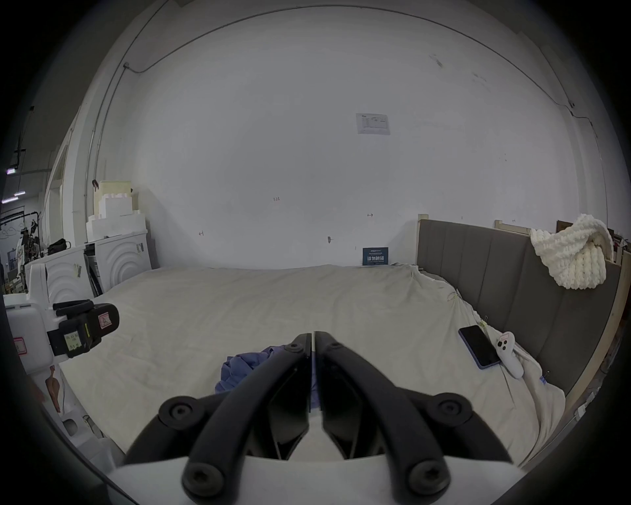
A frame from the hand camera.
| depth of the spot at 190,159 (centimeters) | 115 |
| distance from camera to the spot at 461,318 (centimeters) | 47 |
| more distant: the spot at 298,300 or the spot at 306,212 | spot at 306,212 |
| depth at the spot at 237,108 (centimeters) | 104 |
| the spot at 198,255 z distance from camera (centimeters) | 132 |
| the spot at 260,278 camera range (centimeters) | 101 |
